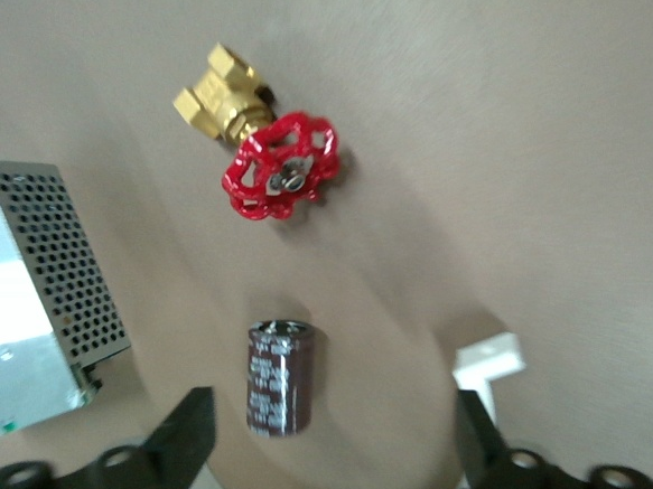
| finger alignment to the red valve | Left by 1.8 cm, then up by 9.3 cm |
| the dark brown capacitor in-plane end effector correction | Left by 2.4 cm, then up by 2.2 cm |
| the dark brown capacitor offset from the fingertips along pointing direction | 1.9 cm |
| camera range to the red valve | 16.8 cm |
